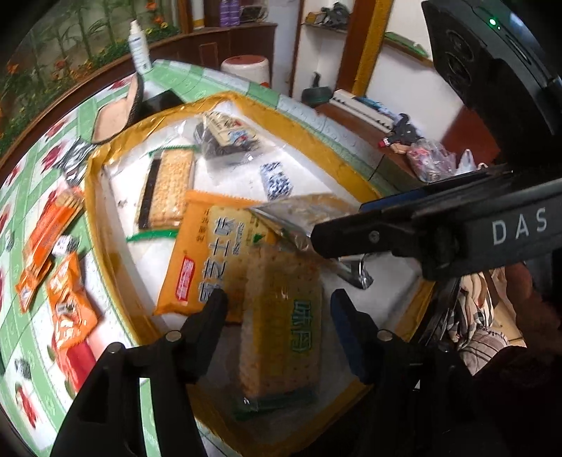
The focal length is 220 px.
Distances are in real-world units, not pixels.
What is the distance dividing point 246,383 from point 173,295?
0.222 ft

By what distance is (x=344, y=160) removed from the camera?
0.169m

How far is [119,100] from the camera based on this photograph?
0.875 ft

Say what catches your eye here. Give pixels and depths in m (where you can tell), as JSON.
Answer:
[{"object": "clear cracker pack", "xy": [169, 186]}, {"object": "green-labelled cracker pack", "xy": [281, 334], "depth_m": 0.109}, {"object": "white bottle", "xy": [139, 46]}, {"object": "dark snack bag", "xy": [228, 137], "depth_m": 0.173}, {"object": "small blue-white candy", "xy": [276, 179], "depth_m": 0.181}, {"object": "shoe", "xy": [119, 113], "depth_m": 0.257}]

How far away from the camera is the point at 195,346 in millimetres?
71

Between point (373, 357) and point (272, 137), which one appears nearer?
point (373, 357)

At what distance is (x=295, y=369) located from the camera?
0.106m

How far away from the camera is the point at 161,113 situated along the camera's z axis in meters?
0.188

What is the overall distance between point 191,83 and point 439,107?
112.0 cm

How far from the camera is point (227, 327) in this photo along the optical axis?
0.135 m

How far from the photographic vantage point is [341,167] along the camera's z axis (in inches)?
6.80

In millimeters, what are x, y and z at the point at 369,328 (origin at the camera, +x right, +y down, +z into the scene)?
(37, 38, 78)

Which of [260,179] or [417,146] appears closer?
[260,179]

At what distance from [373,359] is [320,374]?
7.7 centimetres

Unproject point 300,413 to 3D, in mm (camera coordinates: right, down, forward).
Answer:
(14, 121, 111)

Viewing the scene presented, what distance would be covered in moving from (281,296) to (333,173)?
4.76 inches

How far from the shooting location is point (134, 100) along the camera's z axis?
193 millimetres
